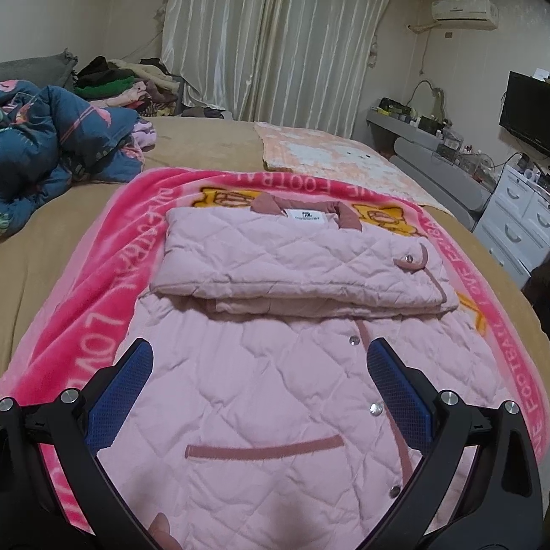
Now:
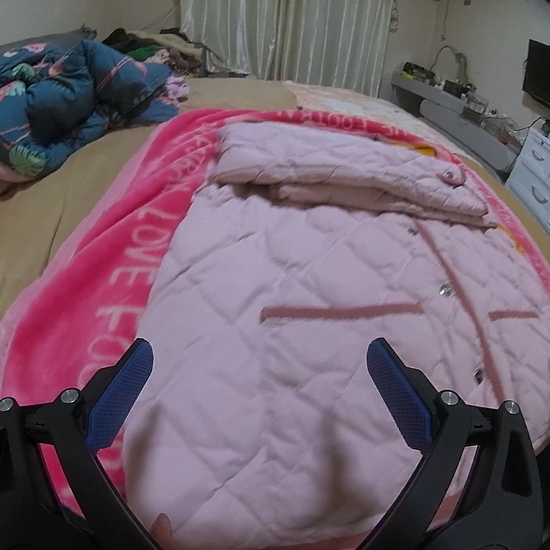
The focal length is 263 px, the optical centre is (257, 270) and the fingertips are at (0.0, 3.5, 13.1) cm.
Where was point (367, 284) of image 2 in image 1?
[289, 417]
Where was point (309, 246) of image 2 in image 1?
[237, 376]
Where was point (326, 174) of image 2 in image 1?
[264, 291]
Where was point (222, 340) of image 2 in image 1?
[153, 470]
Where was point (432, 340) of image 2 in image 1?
[343, 472]
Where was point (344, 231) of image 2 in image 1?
[278, 354]
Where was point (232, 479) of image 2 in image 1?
out of view
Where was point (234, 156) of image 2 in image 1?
[172, 266]
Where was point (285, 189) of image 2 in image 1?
[221, 305]
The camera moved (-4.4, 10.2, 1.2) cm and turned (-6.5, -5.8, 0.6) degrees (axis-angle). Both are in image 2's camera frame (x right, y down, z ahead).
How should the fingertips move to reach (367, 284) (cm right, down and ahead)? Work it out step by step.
Match in image 1: (289, 417)
Lens distortion: too large to triangulate
Estimated depth ≈ 21.4 cm
Right of the camera ≈ 9.6 cm
Down from the camera ≈ 1.2 cm
From the fingertips = (right, down, depth) − fingertips = (9.6, 1.2, 21.4) − (0.0, 3.5, 13.1) = (9.6, -2.3, 8.3) cm
If I closed now, would that point be between the fingertips? no
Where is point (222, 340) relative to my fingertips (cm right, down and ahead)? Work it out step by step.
Match in image 1: (153, 470)
Lens distortion: too large to triangulate
Estimated depth ≈ 17.2 cm
Right of the camera ≈ -2.4 cm
Down from the camera ≈ 4.7 cm
From the fingertips = (right, down, depth) − fingertips = (-2.4, 4.7, 17.2) − (0.0, 3.5, 13.1) = (-2.4, 1.2, 4.1) cm
If I closed now, would that point be between the fingertips? no
